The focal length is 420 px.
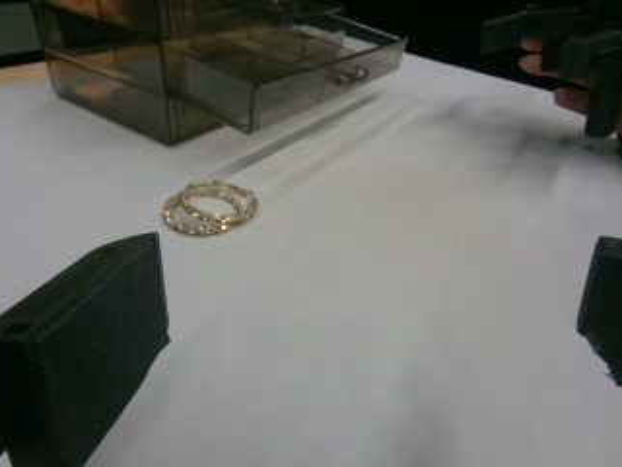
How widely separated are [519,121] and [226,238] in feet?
1.149

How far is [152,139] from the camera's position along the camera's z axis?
1.024 ft

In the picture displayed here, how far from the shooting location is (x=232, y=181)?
27.9cm

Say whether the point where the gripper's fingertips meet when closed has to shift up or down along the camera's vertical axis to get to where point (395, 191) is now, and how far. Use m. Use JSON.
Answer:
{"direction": "up", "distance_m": 0.037}

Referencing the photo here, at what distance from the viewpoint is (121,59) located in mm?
288

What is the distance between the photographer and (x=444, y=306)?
0.208 m

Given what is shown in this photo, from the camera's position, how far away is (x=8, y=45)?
4.811ft

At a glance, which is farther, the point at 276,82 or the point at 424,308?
the point at 276,82

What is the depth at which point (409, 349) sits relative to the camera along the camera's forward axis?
0.608 feet

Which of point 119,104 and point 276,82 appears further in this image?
point 119,104

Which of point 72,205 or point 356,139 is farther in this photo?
point 356,139

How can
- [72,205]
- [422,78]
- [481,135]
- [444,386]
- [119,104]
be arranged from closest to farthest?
1. [444,386]
2. [72,205]
3. [119,104]
4. [481,135]
5. [422,78]

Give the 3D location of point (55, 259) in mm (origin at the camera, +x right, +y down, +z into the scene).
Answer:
(-122, 13, 207)

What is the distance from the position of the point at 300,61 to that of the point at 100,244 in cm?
25.3

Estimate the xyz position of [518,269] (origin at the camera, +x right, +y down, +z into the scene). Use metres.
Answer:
(0.119, 0.021, 0.236)

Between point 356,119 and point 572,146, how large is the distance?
0.690ft

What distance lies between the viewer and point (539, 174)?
336 mm

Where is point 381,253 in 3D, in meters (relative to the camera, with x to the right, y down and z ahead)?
(0.040, 0.011, 0.235)

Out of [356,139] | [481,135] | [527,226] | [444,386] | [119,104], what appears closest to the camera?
[444,386]

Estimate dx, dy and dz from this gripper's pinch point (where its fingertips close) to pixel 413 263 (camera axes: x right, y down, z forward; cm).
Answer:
(4.1, 0.9, 11.8)

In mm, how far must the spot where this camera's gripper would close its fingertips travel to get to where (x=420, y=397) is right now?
84

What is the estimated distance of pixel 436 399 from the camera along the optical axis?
167mm

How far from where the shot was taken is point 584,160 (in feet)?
1.204

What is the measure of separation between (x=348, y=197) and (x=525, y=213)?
126mm

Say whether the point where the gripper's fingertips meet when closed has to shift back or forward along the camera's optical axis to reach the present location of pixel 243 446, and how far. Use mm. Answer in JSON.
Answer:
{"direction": "forward", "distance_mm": 33}

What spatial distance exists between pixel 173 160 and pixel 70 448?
0.815 feet

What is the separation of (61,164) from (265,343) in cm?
18.9
